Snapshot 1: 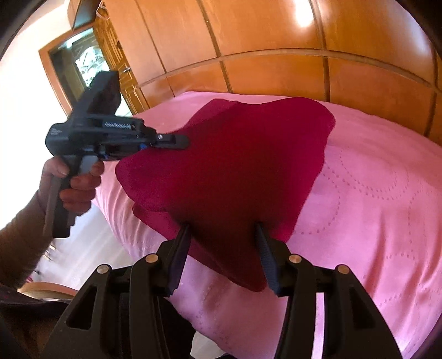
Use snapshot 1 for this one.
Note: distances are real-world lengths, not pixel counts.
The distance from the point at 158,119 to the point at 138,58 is 602 mm.
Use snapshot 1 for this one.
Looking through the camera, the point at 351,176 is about 196 mm away.
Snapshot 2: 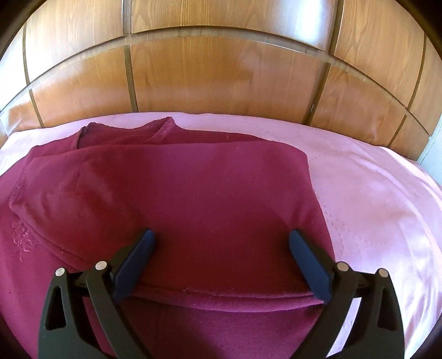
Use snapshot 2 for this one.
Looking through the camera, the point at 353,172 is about 214 mm away.
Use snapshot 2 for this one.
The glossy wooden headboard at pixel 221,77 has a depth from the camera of 281 mm.
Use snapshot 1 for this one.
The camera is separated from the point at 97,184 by 166 mm.
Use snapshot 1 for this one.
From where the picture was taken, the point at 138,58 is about 733 mm away.
